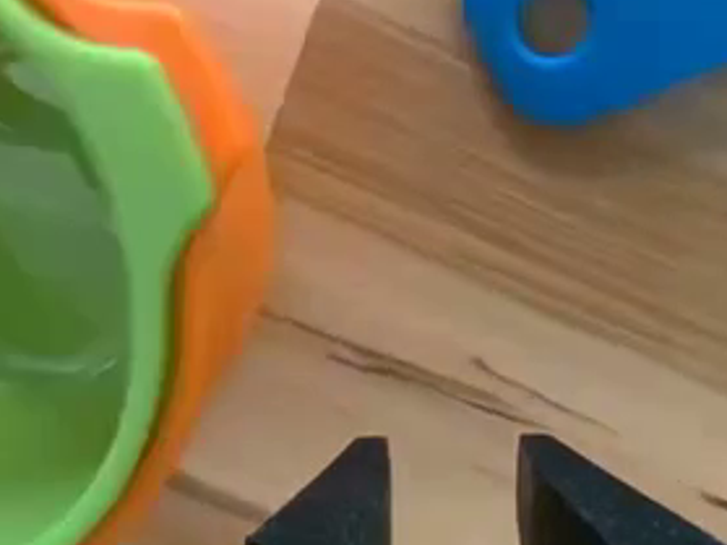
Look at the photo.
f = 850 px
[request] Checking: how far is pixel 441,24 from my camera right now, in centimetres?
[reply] 13.1cm
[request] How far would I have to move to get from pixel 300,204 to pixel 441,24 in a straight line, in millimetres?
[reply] 36mm
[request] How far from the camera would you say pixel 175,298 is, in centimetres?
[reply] 8.6cm
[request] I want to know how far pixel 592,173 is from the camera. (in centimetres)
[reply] 13.3cm
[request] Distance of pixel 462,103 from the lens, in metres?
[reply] 0.133m
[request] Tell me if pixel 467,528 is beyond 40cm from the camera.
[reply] no
